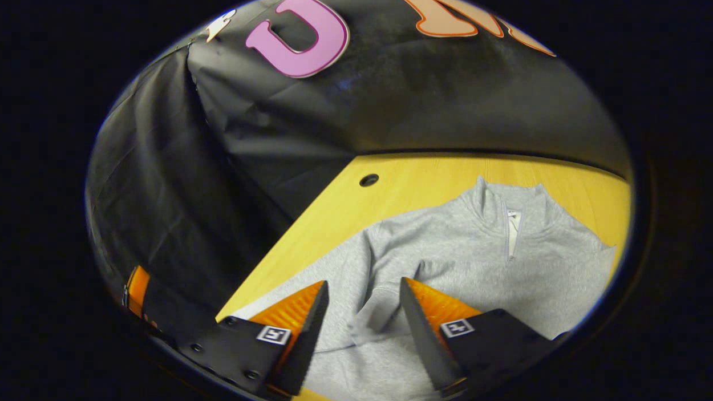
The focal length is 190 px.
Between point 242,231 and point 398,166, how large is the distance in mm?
790

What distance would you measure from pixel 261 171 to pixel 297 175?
0.506 feet

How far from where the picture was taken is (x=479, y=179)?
0.941 feet

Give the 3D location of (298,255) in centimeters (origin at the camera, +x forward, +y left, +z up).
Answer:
(35.8, 12.3, -13.0)

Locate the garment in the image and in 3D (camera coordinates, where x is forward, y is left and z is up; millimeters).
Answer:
(483, 263), at (186, -168, -94)

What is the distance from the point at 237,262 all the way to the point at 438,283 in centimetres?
87.6

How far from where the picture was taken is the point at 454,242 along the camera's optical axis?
230 millimetres

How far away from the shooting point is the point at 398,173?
1.459 ft

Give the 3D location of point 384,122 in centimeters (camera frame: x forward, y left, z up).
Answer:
(40.8, -6.8, 21.7)

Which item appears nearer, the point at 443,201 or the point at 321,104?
the point at 443,201

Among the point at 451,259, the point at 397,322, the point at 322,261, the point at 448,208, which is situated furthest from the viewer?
the point at 322,261

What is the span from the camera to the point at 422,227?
26.5 centimetres

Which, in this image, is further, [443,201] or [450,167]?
[450,167]

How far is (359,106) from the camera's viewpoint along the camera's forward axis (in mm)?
387

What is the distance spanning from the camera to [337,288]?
25.4cm

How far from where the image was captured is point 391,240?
0.928 ft

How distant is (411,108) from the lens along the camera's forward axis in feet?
1.133

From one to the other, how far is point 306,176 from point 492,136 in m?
0.586
